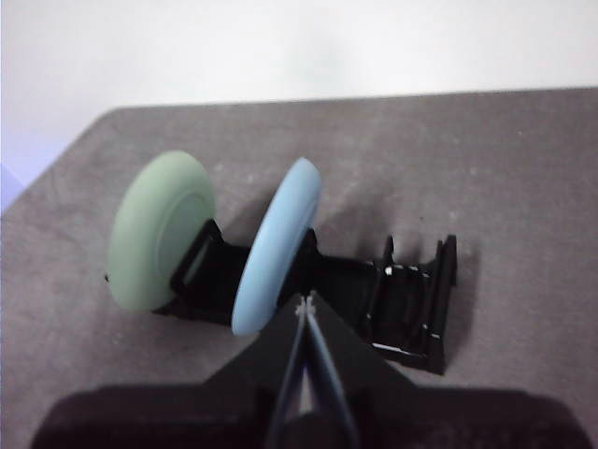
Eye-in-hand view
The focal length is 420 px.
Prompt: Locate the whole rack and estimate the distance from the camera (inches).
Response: <402, 299>, 19.0 in

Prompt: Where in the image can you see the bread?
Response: The camera can't see the bread from here.

